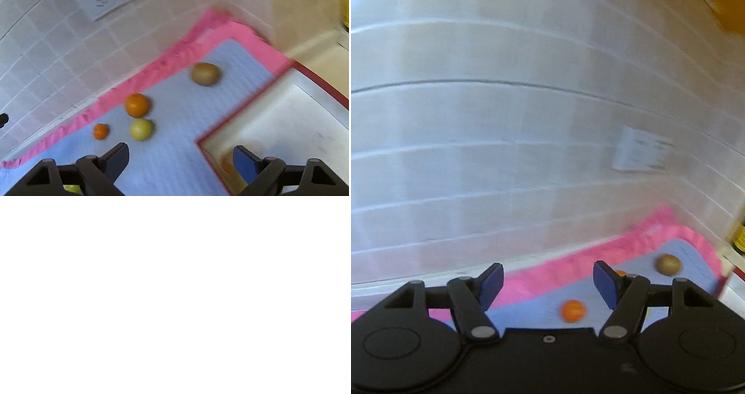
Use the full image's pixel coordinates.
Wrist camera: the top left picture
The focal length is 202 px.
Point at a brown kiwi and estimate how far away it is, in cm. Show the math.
Position in the image: (205, 73)
Endpoints: (190, 71), (221, 77)
Size in the image = sqrt((221 - 190)**2 + (77 - 71)**2) = 32 px
Actual size ~ 6.8 cm
Depth = focal length * actual size / size in the image = 202 * 6.8 / 32 = 42.9 cm
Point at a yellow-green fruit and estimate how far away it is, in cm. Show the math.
Position in the image: (141, 129)
Endpoints: (130, 126), (152, 134)
Size in the image = sqrt((152 - 130)**2 + (134 - 126)**2) = 23 px
Actual size ~ 4.8 cm
Depth = focal length * actual size / size in the image = 202 * 4.8 / 23 = 42.2 cm
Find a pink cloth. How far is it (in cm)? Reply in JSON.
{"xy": [153, 68], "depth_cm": 52.0}
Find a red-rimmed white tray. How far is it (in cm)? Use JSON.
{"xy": [299, 123], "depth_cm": 30.3}
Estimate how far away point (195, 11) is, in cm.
48.7
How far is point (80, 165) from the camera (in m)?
0.08
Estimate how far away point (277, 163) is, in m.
0.09
